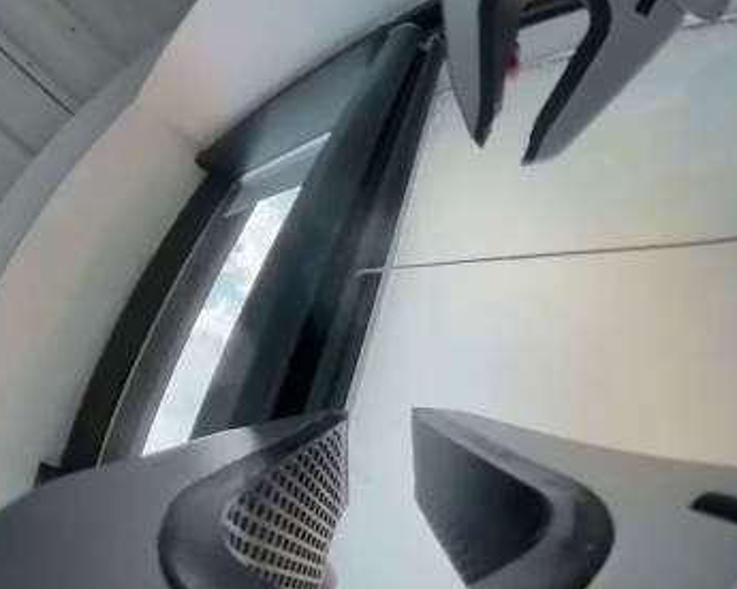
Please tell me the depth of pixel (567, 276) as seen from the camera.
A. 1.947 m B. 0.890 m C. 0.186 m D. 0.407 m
C. 0.186 m
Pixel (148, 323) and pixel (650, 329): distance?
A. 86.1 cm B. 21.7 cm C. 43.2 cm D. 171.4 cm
A. 86.1 cm
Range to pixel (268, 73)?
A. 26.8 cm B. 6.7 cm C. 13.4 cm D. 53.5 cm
D. 53.5 cm
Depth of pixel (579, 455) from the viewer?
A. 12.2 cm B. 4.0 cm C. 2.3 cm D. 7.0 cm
D. 7.0 cm
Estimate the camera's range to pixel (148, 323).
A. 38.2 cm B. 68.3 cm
B. 68.3 cm
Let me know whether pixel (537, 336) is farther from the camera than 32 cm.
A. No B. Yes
A. No
